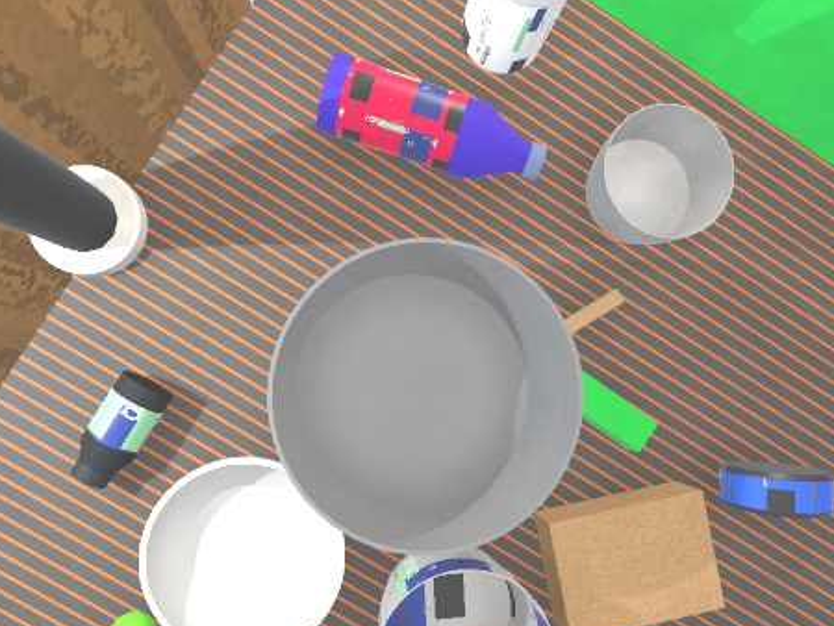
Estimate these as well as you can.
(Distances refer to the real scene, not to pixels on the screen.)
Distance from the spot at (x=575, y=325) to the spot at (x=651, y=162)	16.9 cm
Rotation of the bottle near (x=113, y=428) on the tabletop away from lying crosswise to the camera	59°
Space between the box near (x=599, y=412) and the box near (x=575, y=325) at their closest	3.1 cm
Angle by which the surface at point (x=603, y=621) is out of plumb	90°
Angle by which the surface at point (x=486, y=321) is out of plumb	89°
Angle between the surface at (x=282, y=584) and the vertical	89°
